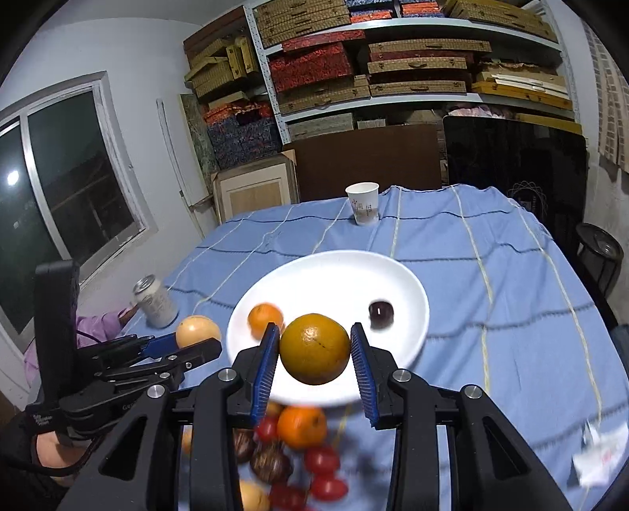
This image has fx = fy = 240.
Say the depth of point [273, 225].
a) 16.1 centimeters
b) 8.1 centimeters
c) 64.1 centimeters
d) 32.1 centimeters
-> c)
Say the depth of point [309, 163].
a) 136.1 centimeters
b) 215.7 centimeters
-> a)
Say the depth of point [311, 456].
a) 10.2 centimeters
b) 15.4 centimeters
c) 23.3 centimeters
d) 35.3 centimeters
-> b)
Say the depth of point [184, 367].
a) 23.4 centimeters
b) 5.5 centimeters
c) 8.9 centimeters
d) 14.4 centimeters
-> d)
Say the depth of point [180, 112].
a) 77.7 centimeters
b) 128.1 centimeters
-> b)
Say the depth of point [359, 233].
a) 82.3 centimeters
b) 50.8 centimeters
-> b)
